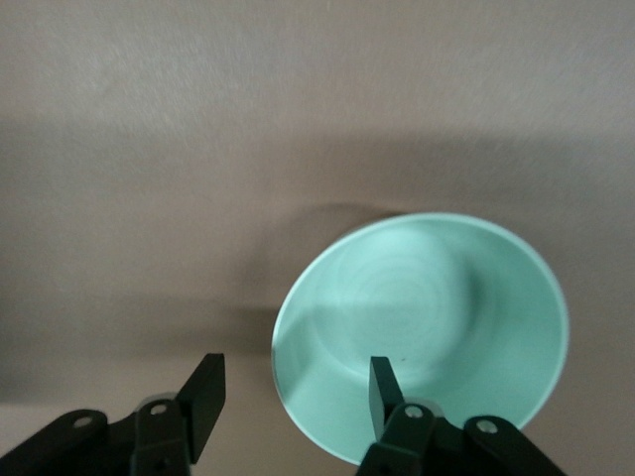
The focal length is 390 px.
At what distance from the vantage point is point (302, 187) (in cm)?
17.8

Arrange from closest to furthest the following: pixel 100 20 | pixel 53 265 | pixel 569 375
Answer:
1. pixel 100 20
2. pixel 53 265
3. pixel 569 375

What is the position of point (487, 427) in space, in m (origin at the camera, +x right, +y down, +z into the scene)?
(0.045, 0.050, 0.103)

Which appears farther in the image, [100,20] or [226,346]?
[226,346]

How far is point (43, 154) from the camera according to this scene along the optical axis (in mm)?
172

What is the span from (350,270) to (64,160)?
0.463 ft

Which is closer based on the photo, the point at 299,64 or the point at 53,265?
the point at 299,64

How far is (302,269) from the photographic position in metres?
0.19

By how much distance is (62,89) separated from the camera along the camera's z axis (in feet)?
0.54

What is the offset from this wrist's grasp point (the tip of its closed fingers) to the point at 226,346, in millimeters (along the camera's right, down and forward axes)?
(-39, -7, 38)

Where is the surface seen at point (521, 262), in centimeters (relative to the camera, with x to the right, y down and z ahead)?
(8.2, 0.8, 15.6)

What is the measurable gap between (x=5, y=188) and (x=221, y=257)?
0.10 meters

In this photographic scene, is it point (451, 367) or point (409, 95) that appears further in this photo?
point (451, 367)

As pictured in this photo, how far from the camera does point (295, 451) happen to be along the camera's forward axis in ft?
0.73

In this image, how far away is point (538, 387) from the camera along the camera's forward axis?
0.16 meters

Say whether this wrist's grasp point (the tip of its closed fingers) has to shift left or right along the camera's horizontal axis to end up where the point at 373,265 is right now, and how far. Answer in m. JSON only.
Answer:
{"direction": "right", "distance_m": 0.036}

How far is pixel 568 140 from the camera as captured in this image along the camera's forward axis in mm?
173

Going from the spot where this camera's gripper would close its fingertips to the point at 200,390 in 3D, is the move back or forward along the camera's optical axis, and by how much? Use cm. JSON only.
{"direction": "back", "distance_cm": 3.7}

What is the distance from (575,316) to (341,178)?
14.3 centimetres

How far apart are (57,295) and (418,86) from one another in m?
0.20

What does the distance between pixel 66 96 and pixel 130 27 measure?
0.136 feet

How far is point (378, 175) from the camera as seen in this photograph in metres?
0.18

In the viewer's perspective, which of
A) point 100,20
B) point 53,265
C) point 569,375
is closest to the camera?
point 100,20

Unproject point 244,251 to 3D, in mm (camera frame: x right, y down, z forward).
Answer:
(-37, 4, 187)

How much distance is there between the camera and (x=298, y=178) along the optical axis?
177 mm

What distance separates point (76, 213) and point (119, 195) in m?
0.02

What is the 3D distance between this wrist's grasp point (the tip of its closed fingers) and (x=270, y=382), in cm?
5.0
